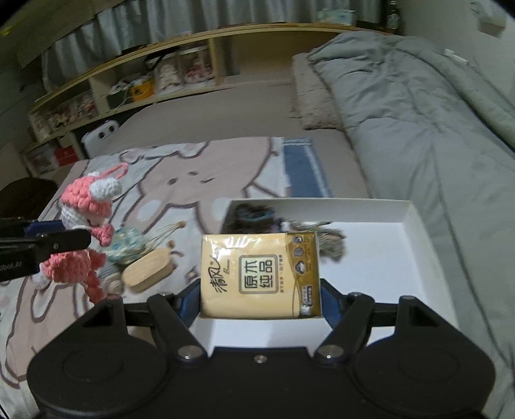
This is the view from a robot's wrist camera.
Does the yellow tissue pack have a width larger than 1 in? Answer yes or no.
yes
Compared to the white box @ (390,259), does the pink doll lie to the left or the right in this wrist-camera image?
left
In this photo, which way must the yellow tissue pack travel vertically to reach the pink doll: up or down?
up
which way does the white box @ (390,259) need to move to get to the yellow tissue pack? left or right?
left
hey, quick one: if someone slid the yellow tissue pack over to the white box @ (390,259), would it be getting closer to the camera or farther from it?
farther
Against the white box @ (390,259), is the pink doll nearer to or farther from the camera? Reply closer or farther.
closer
